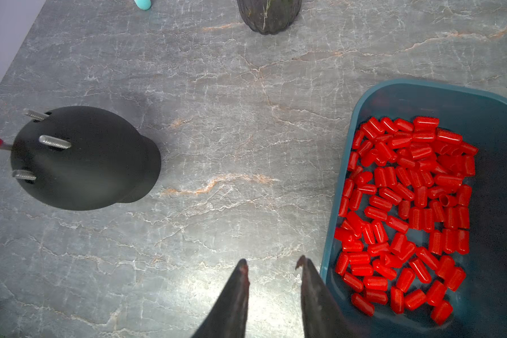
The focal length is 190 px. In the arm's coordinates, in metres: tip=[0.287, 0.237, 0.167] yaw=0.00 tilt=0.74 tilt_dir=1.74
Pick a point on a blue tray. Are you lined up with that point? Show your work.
Blue tray: at (497, 301)
Spot straight below the gripper: (291, 240)
Error right in the picture ≈ 0.187 m
Error up in the picture ≈ -0.042 m
Picture right, in the arm's axes = (cos(yaw), sin(yaw)) = (cos(0.00), sin(0.00)) = (1.000, 0.000)
Picture up, in the arm's axes = (-sin(yaw), cos(yaw)) = (0.000, 1.000)
Move = error right × picture right + error up × picture up = 0.187 × (1.000, 0.000) + (-0.042) × (0.000, 1.000) = (0.187, -0.042) m
New position = tip + move = (0.287, 0.237) + (0.187, -0.042) = (0.474, 0.195) m
Length of the move = √(0.187² + (-0.042)²) = 0.192 m
Lined up (within 0.02 m)? 0.192 ≥ 0.02, so no
